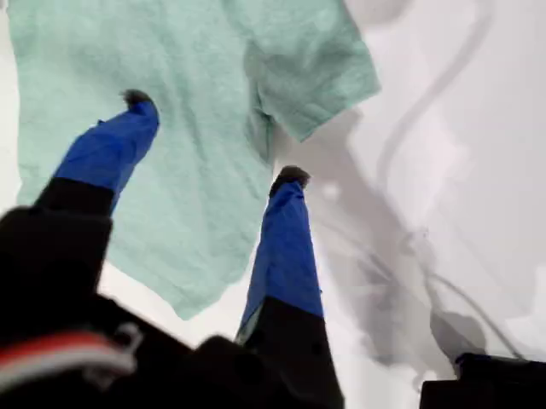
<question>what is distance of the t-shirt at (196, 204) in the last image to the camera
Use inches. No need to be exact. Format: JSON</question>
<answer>{"result_in": 14}</answer>
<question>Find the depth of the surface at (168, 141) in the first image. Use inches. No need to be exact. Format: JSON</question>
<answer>{"result_in": 13}</answer>
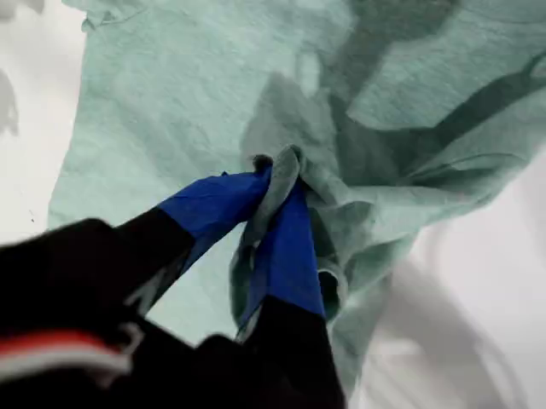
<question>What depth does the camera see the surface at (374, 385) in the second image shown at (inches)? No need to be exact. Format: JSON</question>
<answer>{"result_in": 10}</answer>
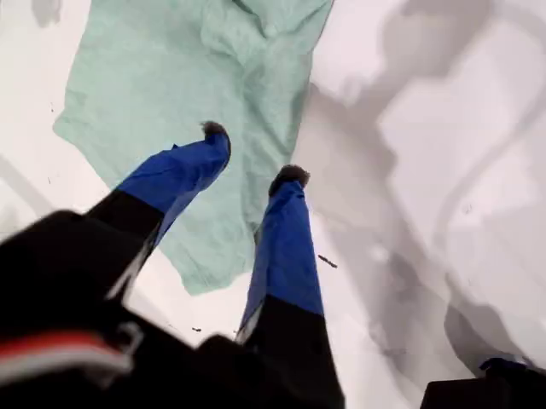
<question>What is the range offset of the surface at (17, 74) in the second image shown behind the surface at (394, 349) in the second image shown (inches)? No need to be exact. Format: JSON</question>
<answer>{"result_in": 4}</answer>
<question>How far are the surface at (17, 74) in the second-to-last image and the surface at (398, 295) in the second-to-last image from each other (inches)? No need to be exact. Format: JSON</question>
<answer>{"result_in": 13}</answer>
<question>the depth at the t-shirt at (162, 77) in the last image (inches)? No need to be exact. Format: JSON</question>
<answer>{"result_in": 14}</answer>
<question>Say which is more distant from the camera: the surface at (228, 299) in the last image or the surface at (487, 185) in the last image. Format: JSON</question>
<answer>{"result": "surface at (228, 299) in the last image"}</answer>
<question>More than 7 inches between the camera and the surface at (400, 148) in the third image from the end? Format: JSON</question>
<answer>{"result": true}</answer>
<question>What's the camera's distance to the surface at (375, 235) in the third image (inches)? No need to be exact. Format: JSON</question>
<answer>{"result_in": 11}</answer>
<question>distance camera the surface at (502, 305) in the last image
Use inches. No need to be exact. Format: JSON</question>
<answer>{"result_in": 10}</answer>
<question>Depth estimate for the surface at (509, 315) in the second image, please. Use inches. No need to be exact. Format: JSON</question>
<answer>{"result_in": 8}</answer>
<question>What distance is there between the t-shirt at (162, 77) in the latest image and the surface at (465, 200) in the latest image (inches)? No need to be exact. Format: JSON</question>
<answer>{"result_in": 10}</answer>
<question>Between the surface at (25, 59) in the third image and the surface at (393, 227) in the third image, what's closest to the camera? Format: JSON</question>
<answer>{"result": "surface at (393, 227) in the third image"}</answer>
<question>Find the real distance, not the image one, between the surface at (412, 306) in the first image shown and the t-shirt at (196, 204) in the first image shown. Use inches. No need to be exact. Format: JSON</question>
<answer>{"result_in": 7}</answer>
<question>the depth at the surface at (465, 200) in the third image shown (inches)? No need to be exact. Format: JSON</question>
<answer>{"result_in": 10}</answer>
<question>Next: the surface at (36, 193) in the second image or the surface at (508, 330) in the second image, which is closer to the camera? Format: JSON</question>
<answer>{"result": "surface at (508, 330) in the second image"}</answer>
